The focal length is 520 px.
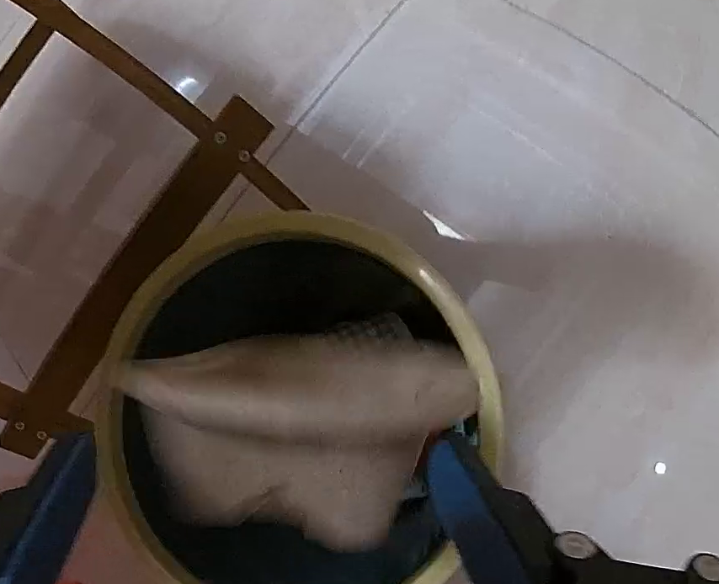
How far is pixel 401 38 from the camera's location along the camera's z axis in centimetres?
49.3

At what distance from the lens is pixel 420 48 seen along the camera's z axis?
1.595 feet

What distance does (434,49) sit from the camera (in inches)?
19.00

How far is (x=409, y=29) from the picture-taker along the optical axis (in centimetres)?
49.3

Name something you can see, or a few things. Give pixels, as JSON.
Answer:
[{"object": "yellow-rimmed bin", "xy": [481, 355]}, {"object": "floor", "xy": [535, 86]}]
